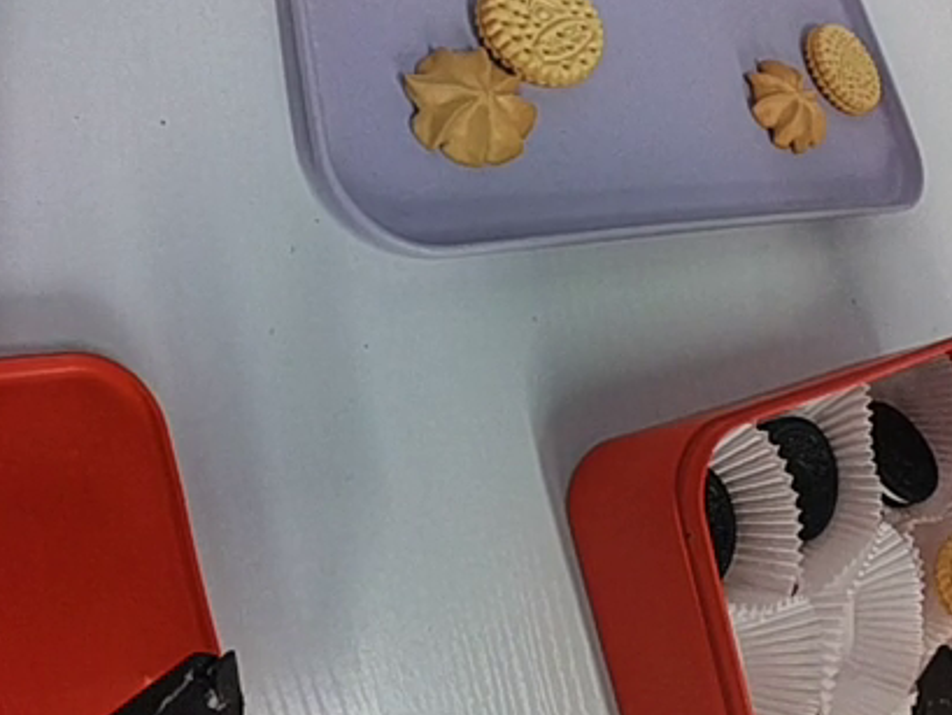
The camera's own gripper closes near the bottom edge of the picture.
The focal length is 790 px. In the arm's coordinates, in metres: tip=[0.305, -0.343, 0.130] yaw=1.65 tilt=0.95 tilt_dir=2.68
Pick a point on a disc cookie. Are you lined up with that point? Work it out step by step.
Disc cookie: pixel (538, 24)
Spot straight below the gripper: (312, 629)
Offset right in the picture ≈ 0.053 m
Offset up in the picture ≈ 0.196 m
Picture right, in the arm's axes = (cos(yaw), sin(yaw)) = (cos(1.65), sin(1.65)) = (-0.079, 0.997)
Picture up, in the arm's axes = (-sin(yaw), cos(yaw)) = (-0.997, -0.079)
Move = offset right × picture right + offset up × picture up = 0.053 × (-0.079, 0.997) + 0.196 × (-0.997, -0.079) = (-0.200, 0.037) m
New position = tip + move = (0.305, -0.343) + (-0.200, 0.037) = (0.105, -0.306) m
Length of the move = √((-0.200)² + 0.037²) = 0.203 m
Lined up (within 0.02 m)? 0.203 ≥ 0.02, so no
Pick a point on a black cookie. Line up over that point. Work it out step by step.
Black cookie: pixel (906, 457)
Spot straight below the gripper: (312, 629)
Offset right in the picture ≈ 0.220 m
Offset up in the picture ≈ 0.058 m
Picture right, in the arm's axes = (cos(yaw), sin(yaw)) = (cos(1.65), sin(1.65)) = (-0.079, 0.997)
Picture up, in the arm's axes = (-sin(yaw), cos(yaw)) = (-0.997, -0.079)
Move = offset right × picture right + offset up × picture up = 0.220 × (-0.079, 0.997) + 0.058 × (-0.997, -0.079) = (-0.075, 0.215) m
New position = tip + move = (0.305, -0.343) + (-0.075, 0.215) = (0.230, -0.128) m
Length of the move = √((-0.075)² + 0.215²) = 0.228 m
Already lined up (within 0.02 m)? 0.228 ≥ 0.02, so no
